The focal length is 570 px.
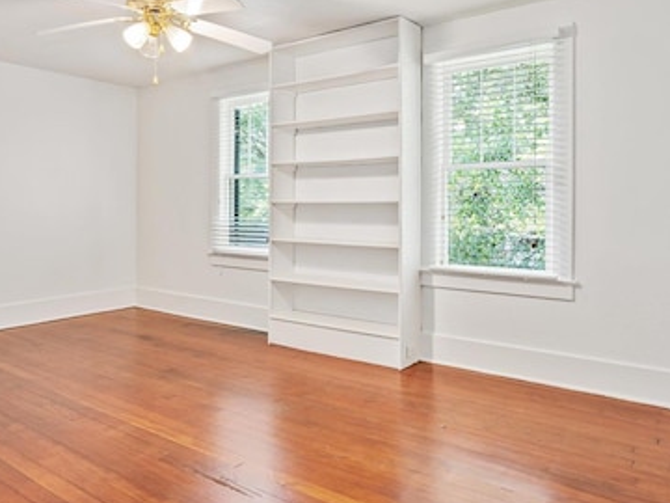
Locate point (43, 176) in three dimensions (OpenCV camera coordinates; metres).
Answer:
(-3.12, -0.82, 5.98)

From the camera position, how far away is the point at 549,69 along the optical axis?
3928 mm

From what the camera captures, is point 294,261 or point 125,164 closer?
point 294,261

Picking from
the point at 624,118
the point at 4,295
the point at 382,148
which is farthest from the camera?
the point at 4,295

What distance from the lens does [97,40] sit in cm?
473

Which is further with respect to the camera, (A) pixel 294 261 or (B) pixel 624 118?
(A) pixel 294 261

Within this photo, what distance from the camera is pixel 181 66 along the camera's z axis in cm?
582

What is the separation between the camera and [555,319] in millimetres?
4018

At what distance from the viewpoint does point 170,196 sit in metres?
6.55

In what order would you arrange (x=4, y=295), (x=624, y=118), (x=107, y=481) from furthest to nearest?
(x=4, y=295)
(x=624, y=118)
(x=107, y=481)

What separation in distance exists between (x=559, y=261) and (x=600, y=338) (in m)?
0.55

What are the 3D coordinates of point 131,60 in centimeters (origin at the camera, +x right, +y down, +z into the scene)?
(-203, -190, 547)

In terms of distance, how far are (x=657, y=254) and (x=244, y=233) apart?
378 cm

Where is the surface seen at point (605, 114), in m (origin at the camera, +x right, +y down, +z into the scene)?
(1.78, -0.91, 3.73)

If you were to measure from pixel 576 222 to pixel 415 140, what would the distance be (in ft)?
4.38

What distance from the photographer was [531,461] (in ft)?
9.55

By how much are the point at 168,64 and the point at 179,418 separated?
382 cm

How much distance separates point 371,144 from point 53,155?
11.8ft

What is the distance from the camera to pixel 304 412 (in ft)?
11.6

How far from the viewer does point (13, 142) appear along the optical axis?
5694mm

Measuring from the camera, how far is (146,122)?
6737 millimetres

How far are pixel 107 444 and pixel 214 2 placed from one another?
239 centimetres

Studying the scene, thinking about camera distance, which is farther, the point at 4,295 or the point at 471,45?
the point at 4,295
